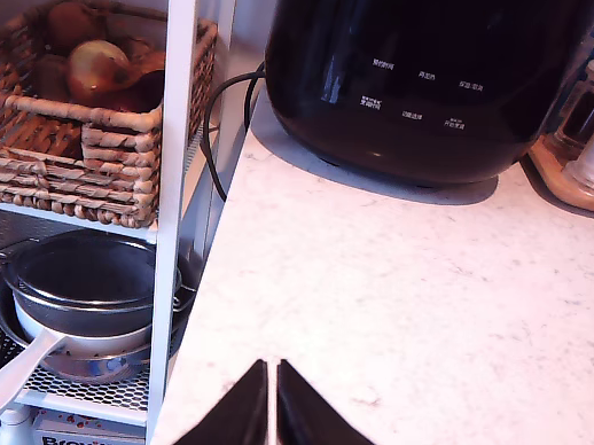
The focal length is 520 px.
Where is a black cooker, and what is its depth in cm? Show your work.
Pixel: (428, 69)
Edge pixels: (267, 87), (559, 87)
Apparent size = 559 − 267 = 292 px
Real size ≈ 21.4 cm
Depth = focal length × real size ÷ apparent size = 520 × 21.4 ÷ 292 = 38.1 cm
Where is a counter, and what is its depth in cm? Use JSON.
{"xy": [405, 287], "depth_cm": 34.3}
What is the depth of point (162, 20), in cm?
64.4
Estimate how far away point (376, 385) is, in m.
0.274
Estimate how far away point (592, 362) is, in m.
0.319
